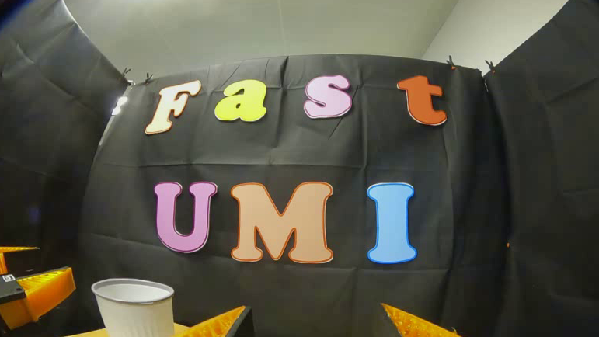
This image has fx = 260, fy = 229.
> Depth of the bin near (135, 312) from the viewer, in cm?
about 34.9 cm
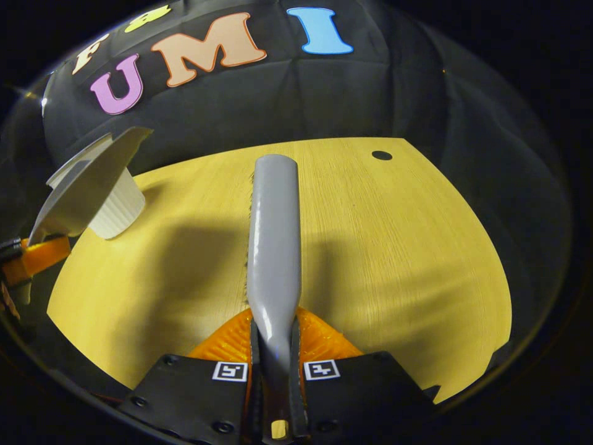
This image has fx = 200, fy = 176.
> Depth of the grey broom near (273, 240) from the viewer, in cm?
about 12.0 cm
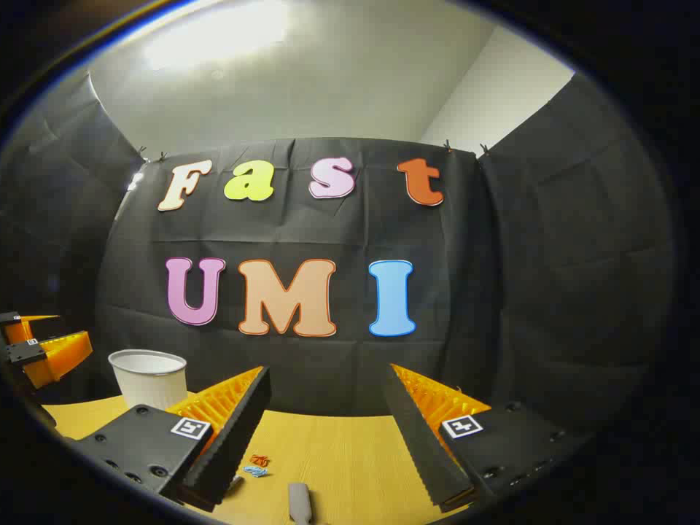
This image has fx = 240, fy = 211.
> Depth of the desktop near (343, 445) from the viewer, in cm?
about 46.9 cm
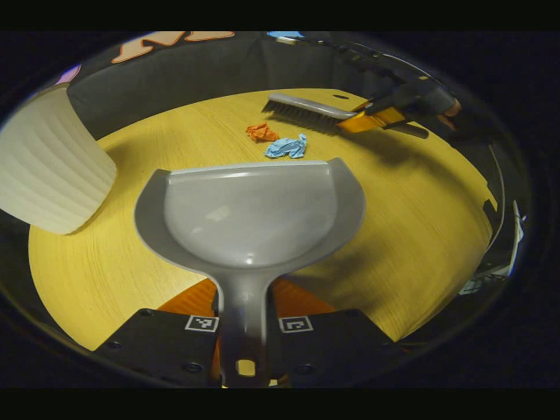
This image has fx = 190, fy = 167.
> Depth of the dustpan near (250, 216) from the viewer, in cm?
about 16.7 cm
